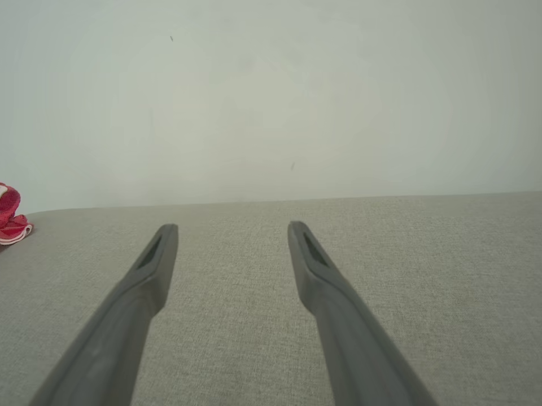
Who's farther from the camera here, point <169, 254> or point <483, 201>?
point <483, 201>
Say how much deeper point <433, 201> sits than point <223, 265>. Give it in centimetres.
approximately 8.3 centimeters
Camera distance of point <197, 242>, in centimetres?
approximately 30.7 centimeters
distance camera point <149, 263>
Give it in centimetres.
approximately 8.3 centimeters
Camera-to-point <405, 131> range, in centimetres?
approximately 48.3 centimeters
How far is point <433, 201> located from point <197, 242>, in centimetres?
approximately 28.3 centimeters
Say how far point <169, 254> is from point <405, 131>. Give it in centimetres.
approximately 48.8 centimeters
